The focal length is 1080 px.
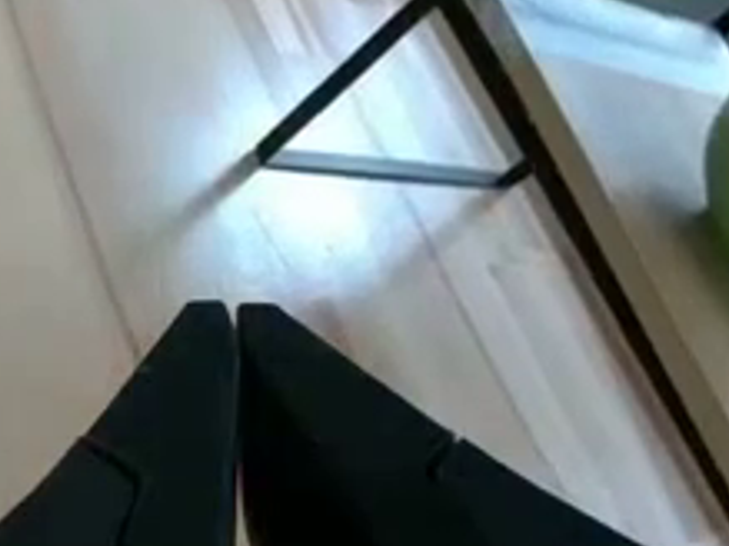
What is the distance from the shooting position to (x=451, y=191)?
0.625 m

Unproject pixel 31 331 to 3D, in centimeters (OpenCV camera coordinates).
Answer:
(-12.1, 2.2, 38.2)

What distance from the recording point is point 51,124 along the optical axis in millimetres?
440

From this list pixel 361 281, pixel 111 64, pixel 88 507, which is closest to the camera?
pixel 88 507

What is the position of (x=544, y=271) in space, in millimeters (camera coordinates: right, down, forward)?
(98, -2, 647)

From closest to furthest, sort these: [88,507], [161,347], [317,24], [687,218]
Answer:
[88,507]
[161,347]
[687,218]
[317,24]

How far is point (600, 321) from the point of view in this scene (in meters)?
0.657

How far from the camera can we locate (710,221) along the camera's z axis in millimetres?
446

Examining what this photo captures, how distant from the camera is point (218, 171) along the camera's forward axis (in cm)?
49.8

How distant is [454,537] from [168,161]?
42.8 cm

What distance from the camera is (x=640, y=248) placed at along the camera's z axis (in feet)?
1.306

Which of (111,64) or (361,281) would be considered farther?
(361,281)

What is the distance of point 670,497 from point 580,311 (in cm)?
10.8

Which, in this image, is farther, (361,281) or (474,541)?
(361,281)

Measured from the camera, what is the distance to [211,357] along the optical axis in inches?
3.57

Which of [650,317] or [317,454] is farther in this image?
[650,317]

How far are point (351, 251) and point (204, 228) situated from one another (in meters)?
0.089

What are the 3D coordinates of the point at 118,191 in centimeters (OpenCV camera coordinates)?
(-10.4, -3.4, 44.6)

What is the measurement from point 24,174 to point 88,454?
367 mm

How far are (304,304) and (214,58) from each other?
0.140 meters

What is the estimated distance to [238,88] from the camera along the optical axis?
540 mm

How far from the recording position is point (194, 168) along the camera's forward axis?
48.7cm

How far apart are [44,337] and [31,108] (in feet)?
0.360
